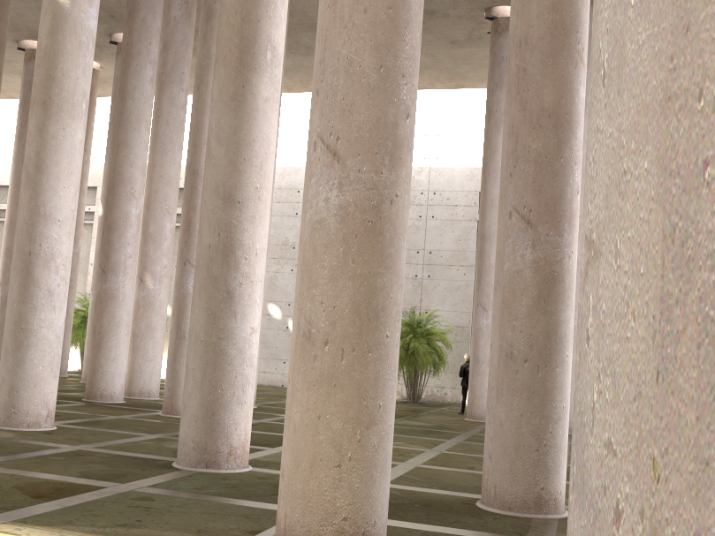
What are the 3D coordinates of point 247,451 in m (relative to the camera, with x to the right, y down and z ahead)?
(-1.23, 2.07, 8.77)

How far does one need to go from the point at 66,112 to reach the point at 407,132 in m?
7.34

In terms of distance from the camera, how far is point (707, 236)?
3.57 ft

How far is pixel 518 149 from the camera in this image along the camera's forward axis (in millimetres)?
7716

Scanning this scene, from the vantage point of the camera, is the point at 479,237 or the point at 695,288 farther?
the point at 479,237

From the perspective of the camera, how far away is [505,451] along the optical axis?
7346 millimetres

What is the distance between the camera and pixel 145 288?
60.5ft

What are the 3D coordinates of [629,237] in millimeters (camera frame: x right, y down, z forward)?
(420, -46, 1209)

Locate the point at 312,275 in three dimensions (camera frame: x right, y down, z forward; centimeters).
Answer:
(-32, 6, 551)

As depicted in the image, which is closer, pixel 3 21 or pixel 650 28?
pixel 650 28

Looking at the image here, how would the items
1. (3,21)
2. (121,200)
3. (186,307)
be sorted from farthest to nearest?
1. (3,21)
2. (121,200)
3. (186,307)

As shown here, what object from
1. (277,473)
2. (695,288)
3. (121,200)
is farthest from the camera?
(121,200)

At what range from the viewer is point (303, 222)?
5700 mm

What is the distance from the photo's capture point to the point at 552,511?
23.8 feet

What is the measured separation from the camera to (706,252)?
3.56 ft

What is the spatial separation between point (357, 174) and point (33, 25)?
21.7 m

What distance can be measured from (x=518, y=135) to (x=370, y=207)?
2.85 meters

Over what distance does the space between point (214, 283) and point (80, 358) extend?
21.7 m

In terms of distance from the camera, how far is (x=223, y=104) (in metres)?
8.92

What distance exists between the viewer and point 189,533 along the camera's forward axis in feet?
18.4

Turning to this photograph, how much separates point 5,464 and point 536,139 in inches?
245

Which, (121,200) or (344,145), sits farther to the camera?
(121,200)

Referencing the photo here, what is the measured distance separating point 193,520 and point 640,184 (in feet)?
18.1
